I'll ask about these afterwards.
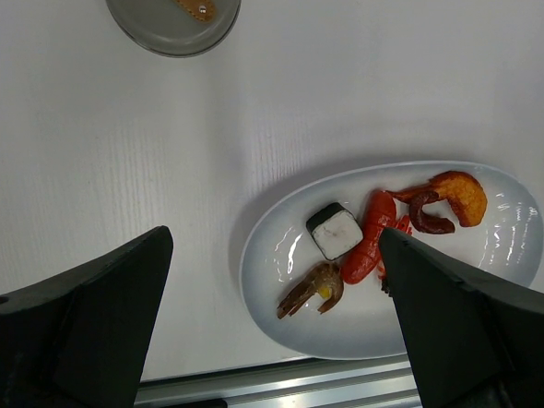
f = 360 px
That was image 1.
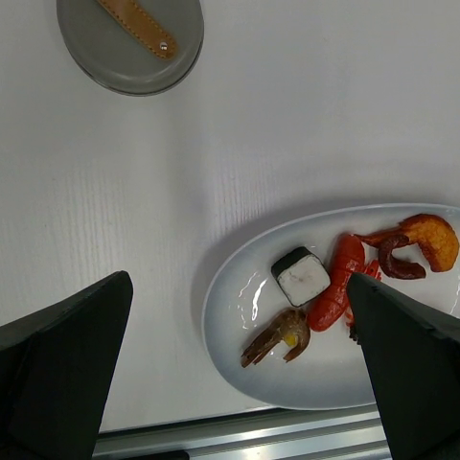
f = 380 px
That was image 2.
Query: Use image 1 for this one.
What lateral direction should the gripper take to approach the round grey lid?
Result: left
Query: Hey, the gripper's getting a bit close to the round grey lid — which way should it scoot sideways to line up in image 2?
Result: left
